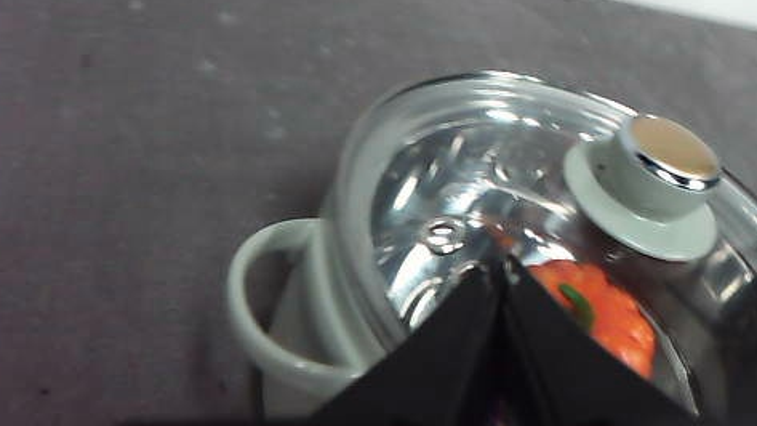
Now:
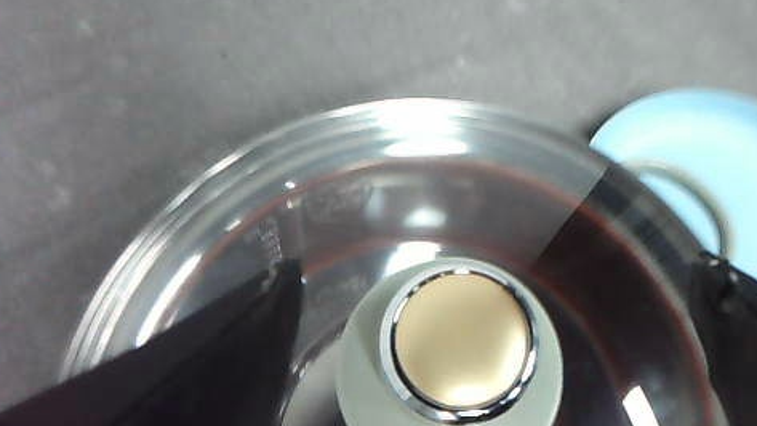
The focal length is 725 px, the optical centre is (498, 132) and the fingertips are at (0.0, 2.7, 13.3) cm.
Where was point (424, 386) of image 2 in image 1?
[651, 155]
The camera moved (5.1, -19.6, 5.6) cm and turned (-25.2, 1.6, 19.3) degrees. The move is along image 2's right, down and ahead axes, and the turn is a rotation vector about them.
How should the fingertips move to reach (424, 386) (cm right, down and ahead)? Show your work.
In image 1: (651, 155)
Lens distortion: small
Without the rotation = (651, 155) rotated by (25.2, -1.6, -19.3) degrees = (586, -231)
Disparity in y = -231 - 386 = -617 px
Pixels from centre = -231 - 132 = -363 px
Depth = (focal length · move down - pixels from centre · move ahead) / disparity = (725 · (-19.6) - (-363) · 5.6) / (-617) = (-14210 - (-2032.8)) / (-617) = -12177.2 / (-617) = 19.7 cm
Right of the camera = (x - centre x) · depth / focal length = (424 - 498) · 19.7 / 725 = -2.0 cm
Down from the camera = (y - centre y) · depth / focal length = (386 - 132) · 19.7 / 725 = 6.9 cm
Offset = (right, down, depth) - fingertips = (-2.0, 6.9, 19.7) - (0.0, 2.7, 13.3) = (-2.0, 4.2, 6.4) cm
Is that point where the fingertips would close? no
